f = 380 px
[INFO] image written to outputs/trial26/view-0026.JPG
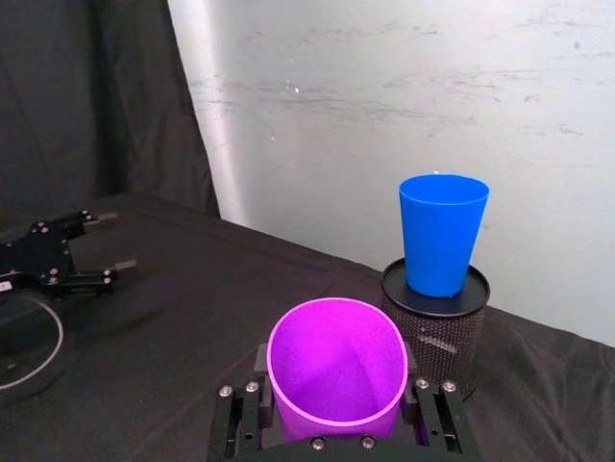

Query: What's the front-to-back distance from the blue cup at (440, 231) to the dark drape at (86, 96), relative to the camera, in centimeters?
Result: Around 50.0 cm.
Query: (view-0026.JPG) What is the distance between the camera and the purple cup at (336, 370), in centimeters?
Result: Around 17.1 cm.
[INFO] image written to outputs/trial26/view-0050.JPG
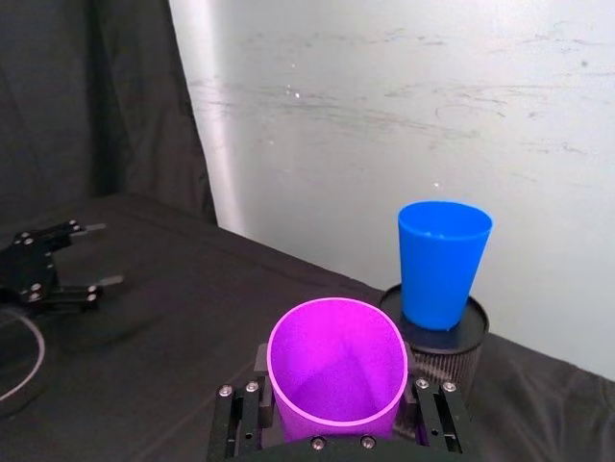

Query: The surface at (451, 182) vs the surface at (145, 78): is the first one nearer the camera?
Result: Yes.
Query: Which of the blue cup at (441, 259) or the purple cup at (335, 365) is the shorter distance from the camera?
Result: The purple cup.
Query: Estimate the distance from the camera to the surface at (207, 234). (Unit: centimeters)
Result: Around 63.5 cm.
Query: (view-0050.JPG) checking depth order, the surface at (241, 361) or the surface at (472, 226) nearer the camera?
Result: The surface at (472, 226).
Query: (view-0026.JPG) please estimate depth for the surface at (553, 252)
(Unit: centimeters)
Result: Around 63.2 cm.
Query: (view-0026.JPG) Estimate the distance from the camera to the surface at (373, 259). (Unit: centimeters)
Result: Around 87.8 cm.
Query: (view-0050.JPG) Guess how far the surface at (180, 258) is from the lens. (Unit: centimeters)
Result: Around 57.1 cm.
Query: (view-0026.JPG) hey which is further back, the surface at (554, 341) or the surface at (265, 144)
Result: The surface at (265, 144).
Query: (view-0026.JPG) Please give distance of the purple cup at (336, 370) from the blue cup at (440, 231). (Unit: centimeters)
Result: Around 13.4 cm.
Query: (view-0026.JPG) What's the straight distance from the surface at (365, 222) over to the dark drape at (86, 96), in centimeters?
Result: Around 63.6 cm.
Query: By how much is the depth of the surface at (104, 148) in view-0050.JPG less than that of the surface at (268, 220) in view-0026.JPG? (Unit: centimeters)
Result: 25.0 cm.
